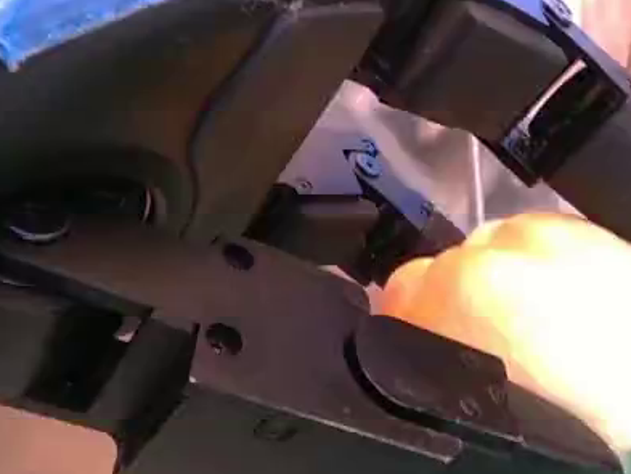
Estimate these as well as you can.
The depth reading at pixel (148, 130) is 65 mm.
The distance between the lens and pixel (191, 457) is 68 mm.
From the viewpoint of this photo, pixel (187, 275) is 67 mm away.
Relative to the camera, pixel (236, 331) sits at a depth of 67 mm.
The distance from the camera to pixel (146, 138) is 66 mm.
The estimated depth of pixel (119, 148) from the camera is 64 mm.
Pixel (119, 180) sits 68 mm from the camera.
